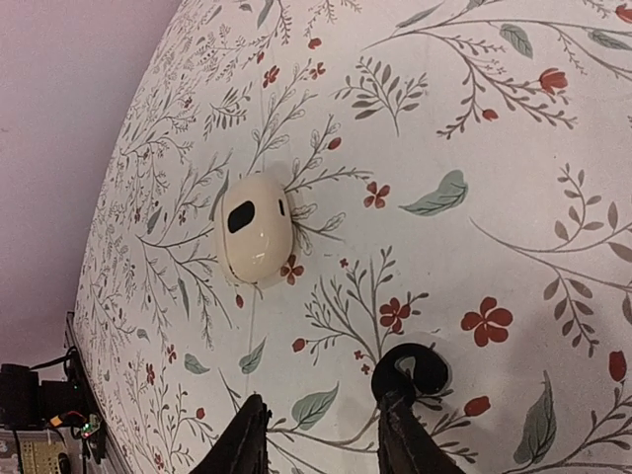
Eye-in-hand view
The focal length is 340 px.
> Depth reading at pixel (375, 112) in centimeters? Just the number.
14.8
> What's the spatial distance between pixel (97, 150) and pixel (404, 158) in centimeters? Just the number.
57.1
> Camera-to-pixel (460, 248) range in centimeters? Just the number.
11.2
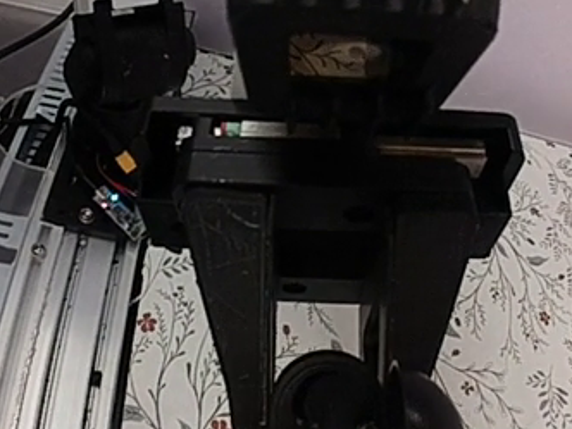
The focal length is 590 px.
> Depth reading at pixel (214, 374) in centimeters? Just the number.
40.5
> What's the spatial distance between pixel (214, 374) and pixel (11, 310) in centimeters? Just the number.
15.0
> Camera-to-pixel (498, 55) range in centimeters? Just the number.
67.9
